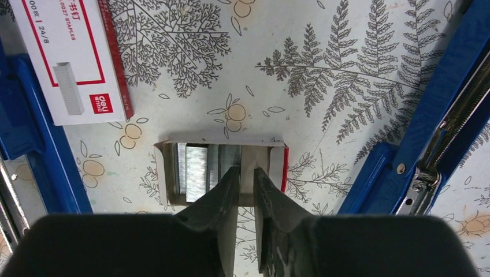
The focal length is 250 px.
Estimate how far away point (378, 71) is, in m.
0.13
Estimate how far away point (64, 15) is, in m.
0.11
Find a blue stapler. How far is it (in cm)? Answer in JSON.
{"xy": [407, 170], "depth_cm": 12.4}
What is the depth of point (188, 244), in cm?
4.4
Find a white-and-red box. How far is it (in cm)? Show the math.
Pixel: (67, 28)
Edge pixels: (34, 68), (117, 48)
Apparent size = √((117 - 34)² + (68 - 48)²) = 85 px
True size ≈ 4.0 cm
Depth = focal length × true size / apparent size = 250 × 4.0 / 85 = 11.8 cm
